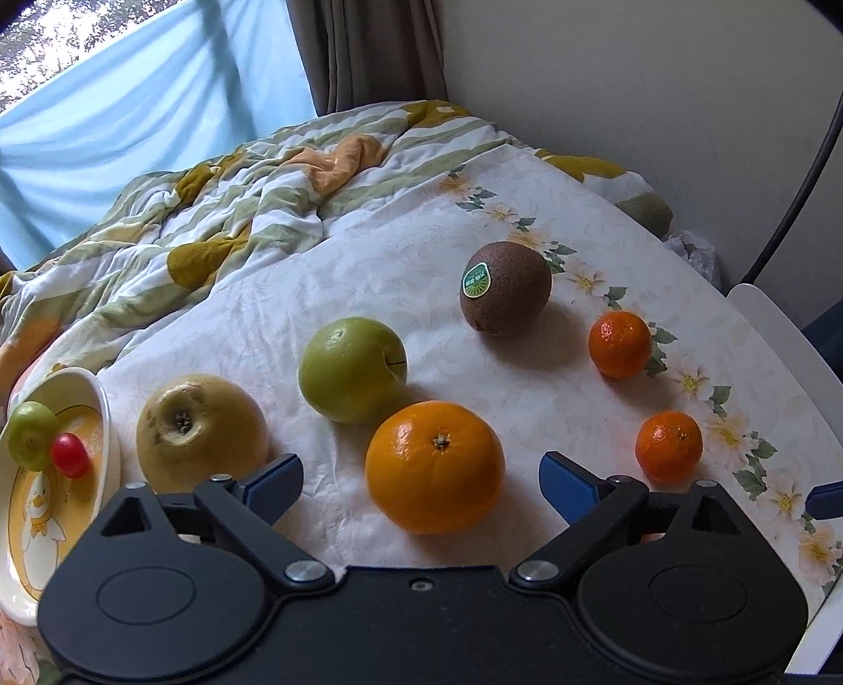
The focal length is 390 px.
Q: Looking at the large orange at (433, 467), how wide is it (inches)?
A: 2.2 in
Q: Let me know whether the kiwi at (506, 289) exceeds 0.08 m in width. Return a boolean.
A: false
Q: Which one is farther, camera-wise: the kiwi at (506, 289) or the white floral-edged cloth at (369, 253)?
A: the white floral-edged cloth
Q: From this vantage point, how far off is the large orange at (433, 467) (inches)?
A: 5.5 in
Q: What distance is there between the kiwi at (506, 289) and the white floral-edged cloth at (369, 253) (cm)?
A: 12.4 cm
